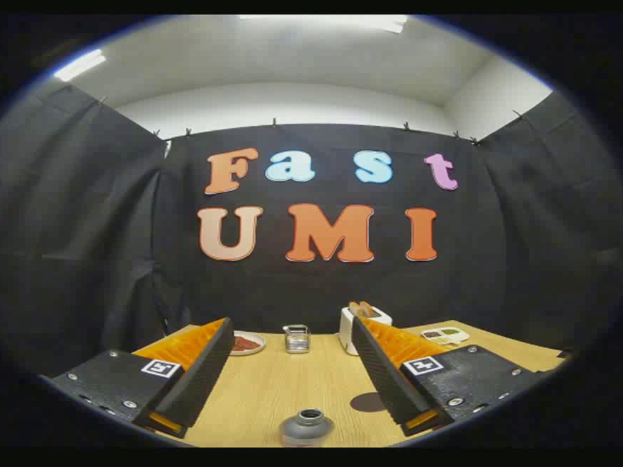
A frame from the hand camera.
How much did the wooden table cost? The photo can't show what the table cost.
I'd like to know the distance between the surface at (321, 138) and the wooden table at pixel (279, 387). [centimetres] 104.5 centimeters
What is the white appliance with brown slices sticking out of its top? toaster
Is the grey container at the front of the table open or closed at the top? open at the top
